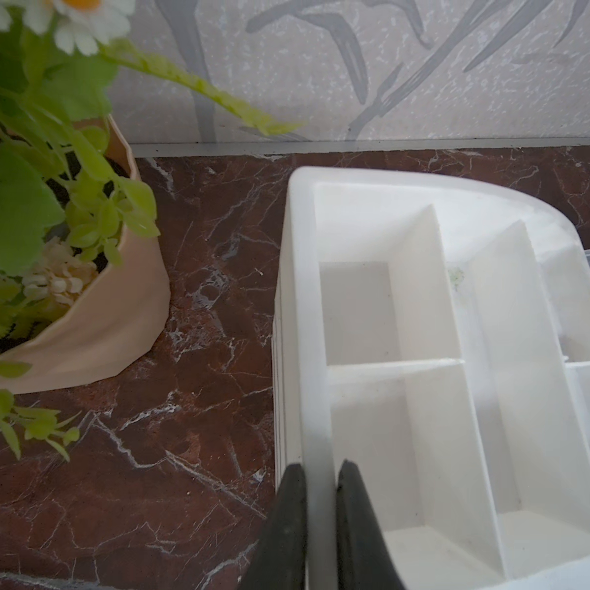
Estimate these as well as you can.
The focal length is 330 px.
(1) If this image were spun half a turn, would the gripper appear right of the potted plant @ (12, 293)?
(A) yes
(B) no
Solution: (B)
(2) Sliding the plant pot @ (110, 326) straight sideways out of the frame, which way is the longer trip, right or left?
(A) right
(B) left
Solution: (A)
